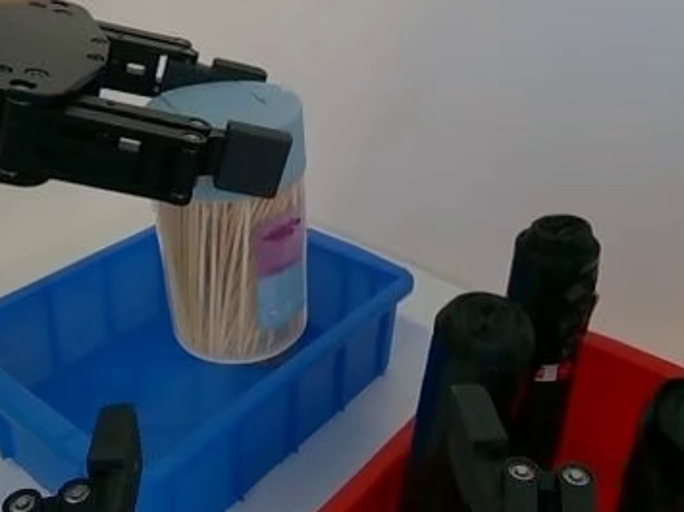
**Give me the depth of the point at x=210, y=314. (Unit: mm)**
237 mm.

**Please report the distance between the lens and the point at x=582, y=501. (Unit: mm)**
147 mm.

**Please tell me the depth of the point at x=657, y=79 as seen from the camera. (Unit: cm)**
47.0 cm.

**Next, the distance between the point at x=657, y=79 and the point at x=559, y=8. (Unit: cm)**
7.5 cm.

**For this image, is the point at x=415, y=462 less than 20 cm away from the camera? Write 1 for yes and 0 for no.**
0

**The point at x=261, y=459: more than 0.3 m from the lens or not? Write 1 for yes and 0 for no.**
1

